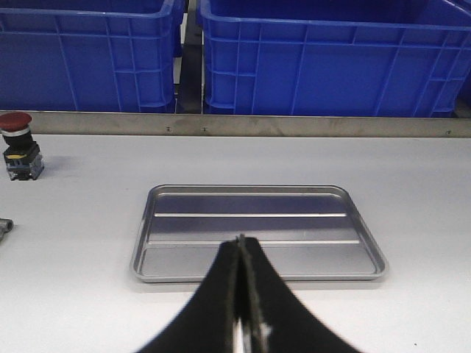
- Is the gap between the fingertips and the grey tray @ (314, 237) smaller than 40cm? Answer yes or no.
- Yes.
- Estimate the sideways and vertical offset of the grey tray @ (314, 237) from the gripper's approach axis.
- Right 8.0cm, down 12.9cm.
